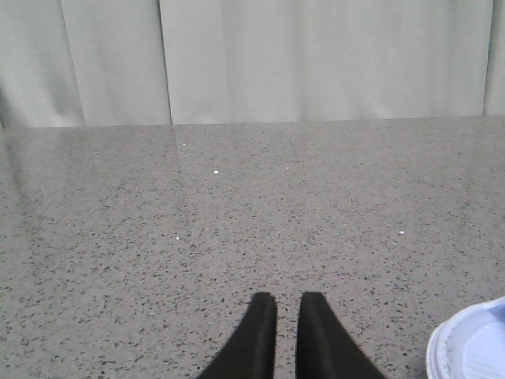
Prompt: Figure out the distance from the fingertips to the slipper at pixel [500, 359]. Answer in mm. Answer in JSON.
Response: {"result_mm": 118}

